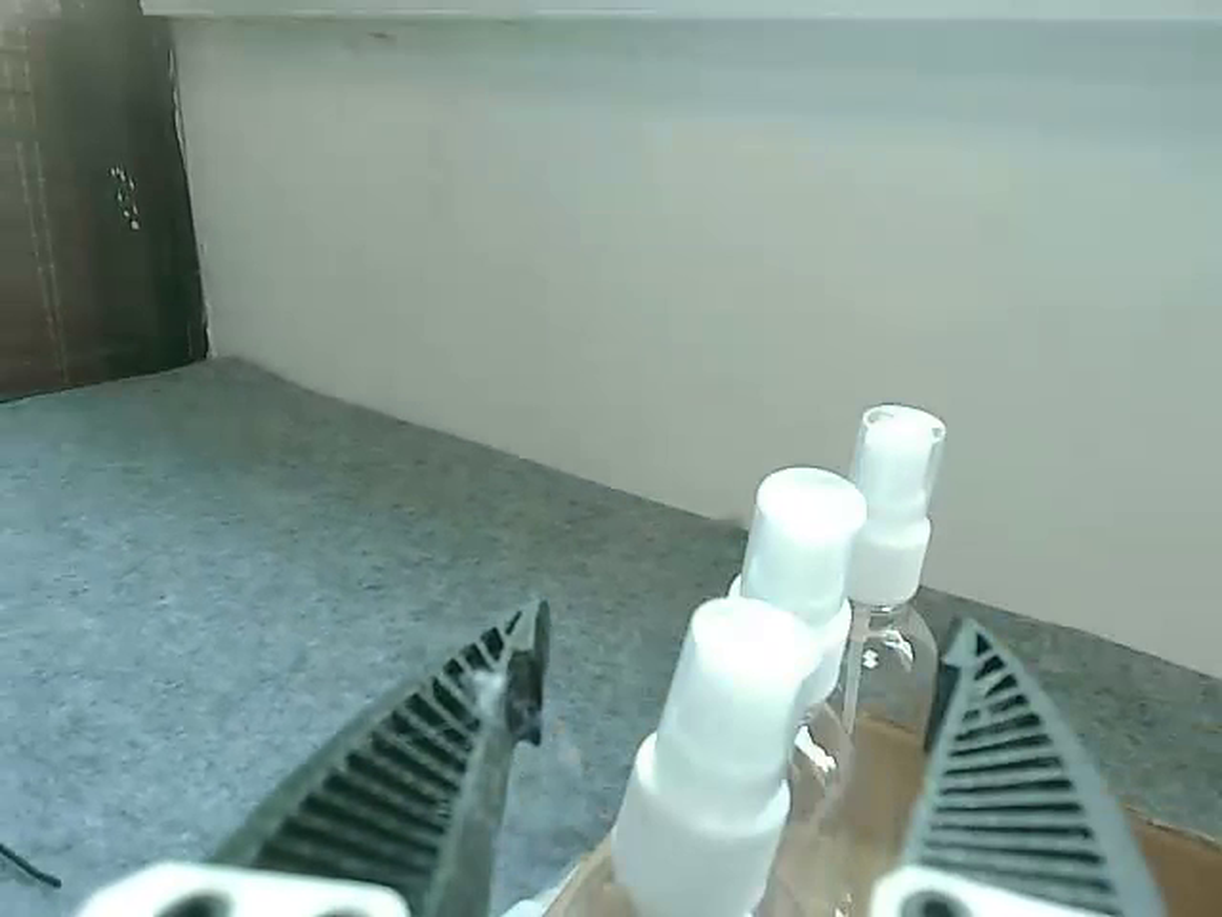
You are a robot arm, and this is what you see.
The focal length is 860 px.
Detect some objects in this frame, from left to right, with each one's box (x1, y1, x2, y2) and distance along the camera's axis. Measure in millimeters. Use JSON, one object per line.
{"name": "clear spray bottle", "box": [590, 598, 823, 917], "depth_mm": 113}
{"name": "clear spray bottle", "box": [729, 466, 867, 825], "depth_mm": 137}

